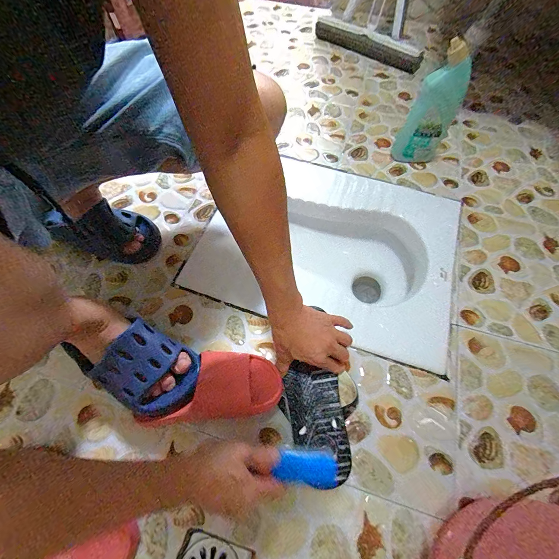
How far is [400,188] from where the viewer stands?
664mm

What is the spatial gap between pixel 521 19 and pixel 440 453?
1.175 metres

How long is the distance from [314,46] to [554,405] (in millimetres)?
1212

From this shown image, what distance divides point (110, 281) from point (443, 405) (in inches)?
25.20

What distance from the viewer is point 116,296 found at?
1.750 ft

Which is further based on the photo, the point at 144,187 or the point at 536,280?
the point at 144,187

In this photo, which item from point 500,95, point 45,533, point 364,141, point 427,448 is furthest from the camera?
point 500,95

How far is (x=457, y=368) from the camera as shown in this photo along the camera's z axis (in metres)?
0.481

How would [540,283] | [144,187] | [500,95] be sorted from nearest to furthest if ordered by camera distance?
[540,283]
[144,187]
[500,95]

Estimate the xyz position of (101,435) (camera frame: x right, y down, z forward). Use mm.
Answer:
(-276, 241, 429)

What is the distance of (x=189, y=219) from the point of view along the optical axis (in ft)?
2.044

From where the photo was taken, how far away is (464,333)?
1.657 ft

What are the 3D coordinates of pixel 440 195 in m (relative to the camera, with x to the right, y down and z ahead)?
(0.386, -0.203, 0.666)

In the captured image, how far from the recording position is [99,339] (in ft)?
1.375

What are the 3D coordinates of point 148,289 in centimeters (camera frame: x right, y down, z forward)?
(-25.9, 1.9, 54.6)

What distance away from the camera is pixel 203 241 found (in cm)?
60.1

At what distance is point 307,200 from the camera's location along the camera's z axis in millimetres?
643

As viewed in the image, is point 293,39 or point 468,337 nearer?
point 468,337

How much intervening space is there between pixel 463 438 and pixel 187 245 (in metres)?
0.607

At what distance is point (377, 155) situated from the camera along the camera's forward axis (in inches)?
28.30

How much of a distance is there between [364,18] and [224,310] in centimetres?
106.5

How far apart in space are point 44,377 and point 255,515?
40.6 centimetres

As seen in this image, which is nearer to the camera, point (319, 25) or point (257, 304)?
point (257, 304)
